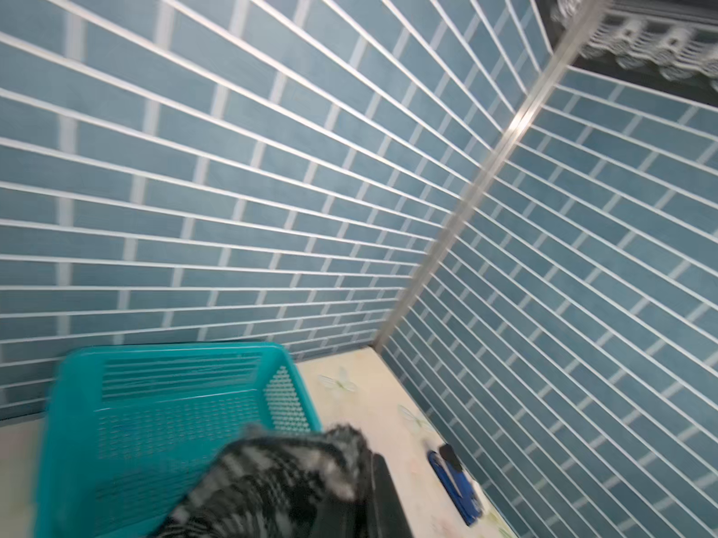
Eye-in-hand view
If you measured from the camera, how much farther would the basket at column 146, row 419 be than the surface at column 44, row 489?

About 179 millimetres

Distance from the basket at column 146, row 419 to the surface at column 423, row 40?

About 731 millimetres

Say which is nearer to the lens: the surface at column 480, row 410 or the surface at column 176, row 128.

The surface at column 176, row 128

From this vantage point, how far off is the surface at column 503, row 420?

About 737 millimetres

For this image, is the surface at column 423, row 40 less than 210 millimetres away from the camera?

No

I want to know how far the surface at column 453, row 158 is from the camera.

About 686 millimetres

